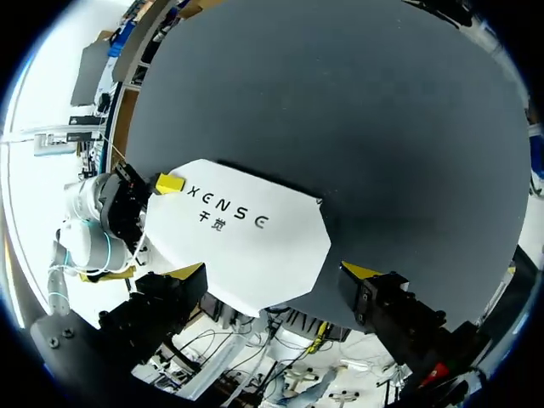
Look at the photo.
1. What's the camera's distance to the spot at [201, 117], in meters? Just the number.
0.311
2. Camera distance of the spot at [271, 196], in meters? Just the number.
0.210
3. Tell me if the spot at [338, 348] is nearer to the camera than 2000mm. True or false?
true
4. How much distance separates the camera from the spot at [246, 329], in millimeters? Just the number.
913
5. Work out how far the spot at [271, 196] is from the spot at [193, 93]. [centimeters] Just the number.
31.6
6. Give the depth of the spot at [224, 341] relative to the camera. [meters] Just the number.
1.138
